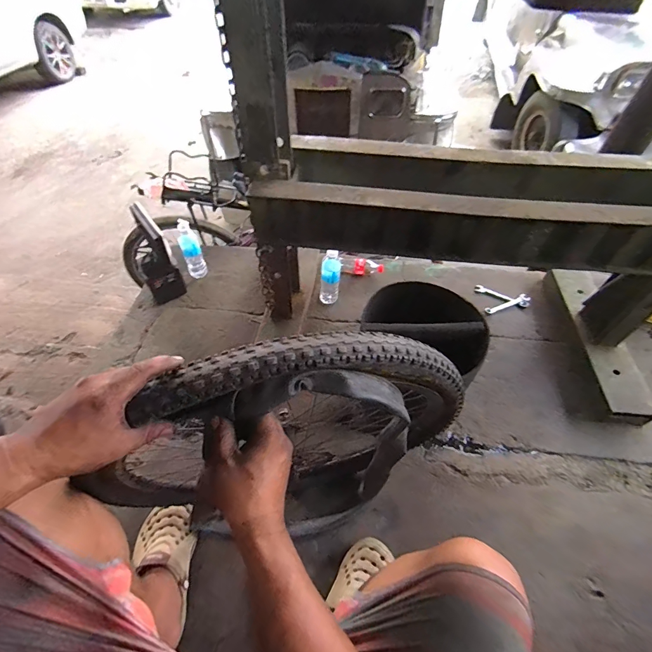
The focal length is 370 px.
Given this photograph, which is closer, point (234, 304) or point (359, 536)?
point (359, 536)

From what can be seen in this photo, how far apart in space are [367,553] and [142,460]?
60.0 cm

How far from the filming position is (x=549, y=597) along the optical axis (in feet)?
2.624

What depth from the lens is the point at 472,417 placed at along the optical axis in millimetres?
1033

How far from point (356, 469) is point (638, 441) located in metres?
0.766

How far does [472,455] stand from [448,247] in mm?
549

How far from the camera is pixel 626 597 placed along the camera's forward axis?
801 millimetres

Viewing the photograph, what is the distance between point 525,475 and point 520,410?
20.1 cm

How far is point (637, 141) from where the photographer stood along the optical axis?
4.263 ft

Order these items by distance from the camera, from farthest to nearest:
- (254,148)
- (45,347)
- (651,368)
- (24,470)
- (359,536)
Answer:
(45,347) > (651,368) > (359,536) > (254,148) > (24,470)

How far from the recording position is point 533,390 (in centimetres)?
109.6

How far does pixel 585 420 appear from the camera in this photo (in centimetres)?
101.5

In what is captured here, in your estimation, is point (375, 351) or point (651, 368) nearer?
point (375, 351)

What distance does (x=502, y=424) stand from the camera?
1028 mm

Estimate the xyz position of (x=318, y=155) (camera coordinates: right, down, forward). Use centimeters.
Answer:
(-1.8, -41.5, 88.9)

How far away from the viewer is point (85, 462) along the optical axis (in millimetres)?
358

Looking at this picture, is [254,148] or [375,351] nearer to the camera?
[375,351]

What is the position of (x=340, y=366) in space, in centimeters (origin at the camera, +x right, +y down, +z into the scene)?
(1.6, 4.6, 41.9)

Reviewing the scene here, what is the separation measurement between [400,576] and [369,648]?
7.6 cm

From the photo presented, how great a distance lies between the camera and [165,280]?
4.013 feet

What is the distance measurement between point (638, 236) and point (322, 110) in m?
1.935

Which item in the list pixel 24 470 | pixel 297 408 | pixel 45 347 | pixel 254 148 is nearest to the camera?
pixel 24 470

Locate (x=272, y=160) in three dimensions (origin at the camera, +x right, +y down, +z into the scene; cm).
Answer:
(-11.1, -34.3, 75.9)
